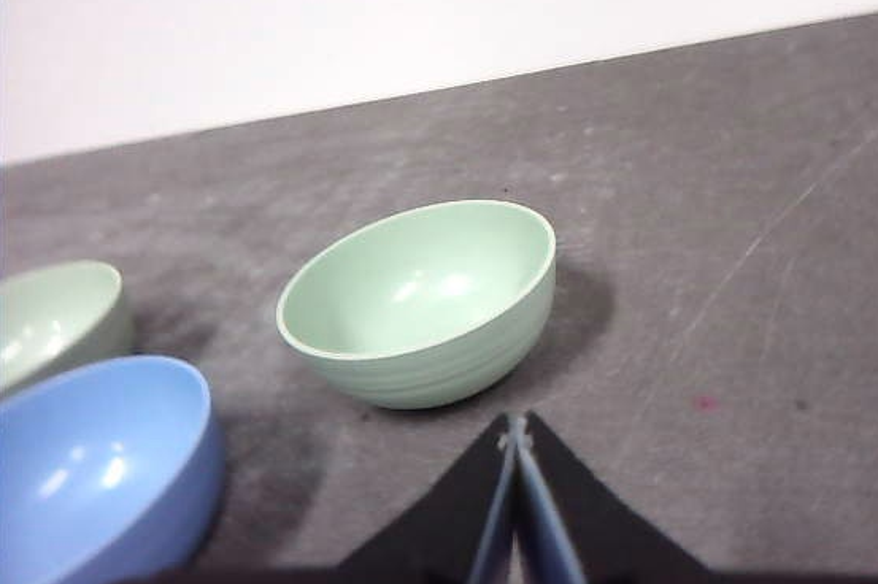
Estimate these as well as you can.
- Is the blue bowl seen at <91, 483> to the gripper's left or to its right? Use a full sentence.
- The blue bowl seen at <91, 483> lies to the gripper's left.
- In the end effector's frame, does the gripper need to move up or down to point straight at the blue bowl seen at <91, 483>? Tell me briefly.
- It's down in the gripper's frame.
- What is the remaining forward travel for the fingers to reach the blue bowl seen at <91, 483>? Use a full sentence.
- The along-axis distance from the fingertips to the blue bowl seen at <91, 483> works out to 0.165 m.
